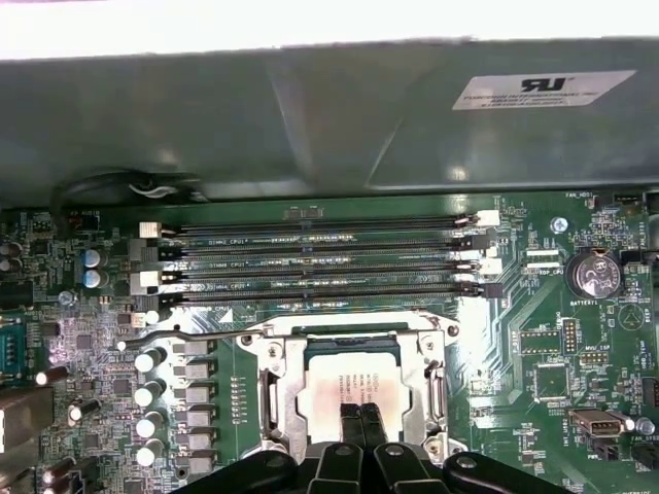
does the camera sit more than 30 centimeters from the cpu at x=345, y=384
no
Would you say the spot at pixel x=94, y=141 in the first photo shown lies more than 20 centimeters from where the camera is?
no
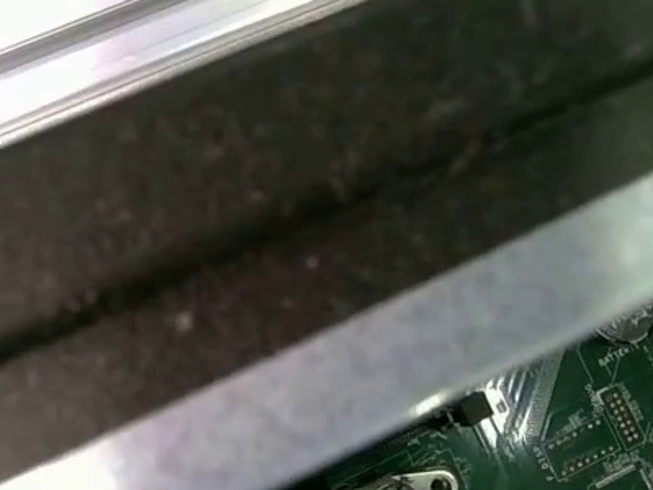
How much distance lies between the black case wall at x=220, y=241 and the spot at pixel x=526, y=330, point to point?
1.4 centimeters
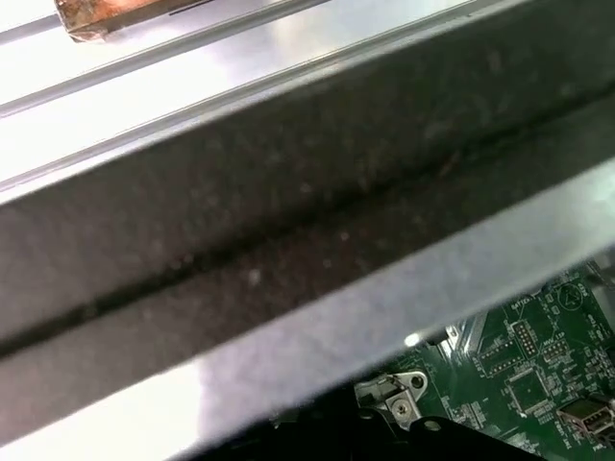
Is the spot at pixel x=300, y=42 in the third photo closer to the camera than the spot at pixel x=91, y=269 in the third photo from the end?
no
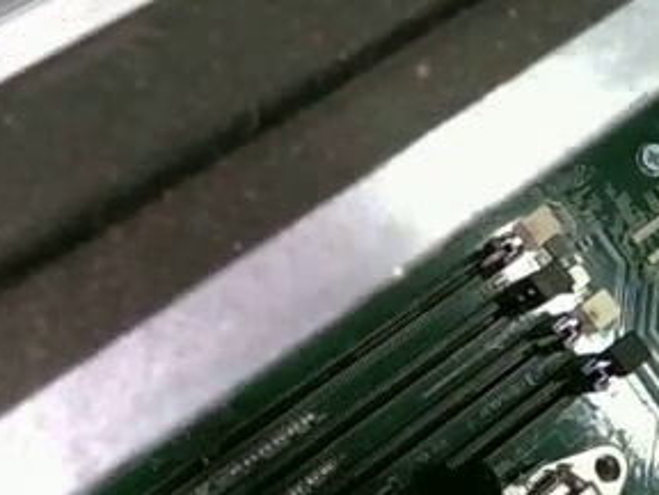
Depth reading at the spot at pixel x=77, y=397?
4.2 centimeters
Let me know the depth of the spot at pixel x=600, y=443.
19.5 centimeters
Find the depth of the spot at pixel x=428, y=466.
18.9 centimeters
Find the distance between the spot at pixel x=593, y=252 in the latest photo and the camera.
20.2 centimeters
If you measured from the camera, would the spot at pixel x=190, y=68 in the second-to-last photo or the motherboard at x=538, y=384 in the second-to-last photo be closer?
the motherboard at x=538, y=384 in the second-to-last photo
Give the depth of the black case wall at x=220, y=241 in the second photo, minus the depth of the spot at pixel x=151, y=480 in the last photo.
-15.5 centimeters
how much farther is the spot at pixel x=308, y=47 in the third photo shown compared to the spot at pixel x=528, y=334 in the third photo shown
3.6 centimeters
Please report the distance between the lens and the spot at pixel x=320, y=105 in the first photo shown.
8.6 centimeters
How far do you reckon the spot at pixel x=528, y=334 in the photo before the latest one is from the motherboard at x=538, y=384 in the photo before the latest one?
2.3 centimeters
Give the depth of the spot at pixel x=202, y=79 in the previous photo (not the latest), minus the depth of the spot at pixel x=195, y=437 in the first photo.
2.8 centimeters
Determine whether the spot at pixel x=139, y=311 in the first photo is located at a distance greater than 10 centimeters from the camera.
yes
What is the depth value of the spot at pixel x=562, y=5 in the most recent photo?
4.8 centimeters
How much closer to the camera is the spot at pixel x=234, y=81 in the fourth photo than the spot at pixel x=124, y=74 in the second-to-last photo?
16.0 centimeters
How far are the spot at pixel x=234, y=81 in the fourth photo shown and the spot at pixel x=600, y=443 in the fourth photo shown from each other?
17.0 centimeters
